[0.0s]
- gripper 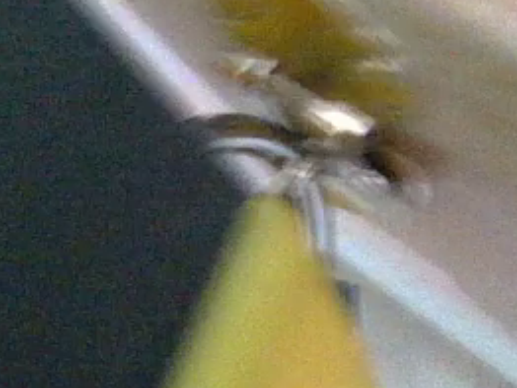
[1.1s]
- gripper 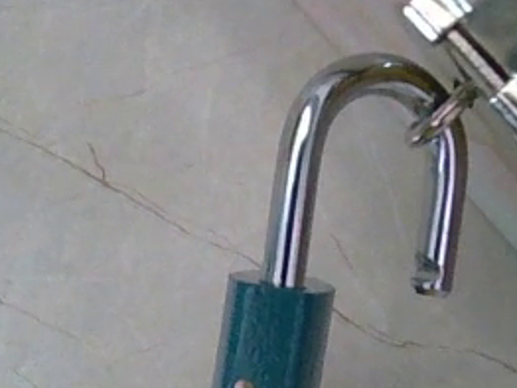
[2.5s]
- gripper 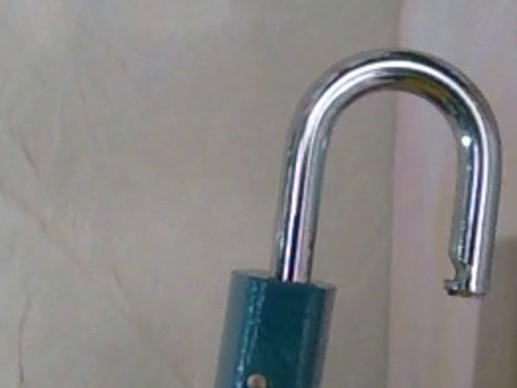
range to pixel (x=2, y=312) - 146 mm.
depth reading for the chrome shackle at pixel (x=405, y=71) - 82 mm.
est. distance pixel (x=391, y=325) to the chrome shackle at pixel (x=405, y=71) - 82 mm.
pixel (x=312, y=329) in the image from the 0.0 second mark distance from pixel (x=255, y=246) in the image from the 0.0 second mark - 10 mm.
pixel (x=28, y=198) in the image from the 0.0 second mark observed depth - 40 mm.
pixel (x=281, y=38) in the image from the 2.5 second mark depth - 166 mm.
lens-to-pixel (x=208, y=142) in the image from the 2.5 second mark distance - 159 mm.
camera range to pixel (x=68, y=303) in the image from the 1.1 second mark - 138 mm.
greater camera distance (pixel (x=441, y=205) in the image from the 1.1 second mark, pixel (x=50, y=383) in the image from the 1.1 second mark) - Pixel (x=50, y=383) in the image from the 1.1 second mark.
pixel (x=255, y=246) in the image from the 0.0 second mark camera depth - 49 mm.
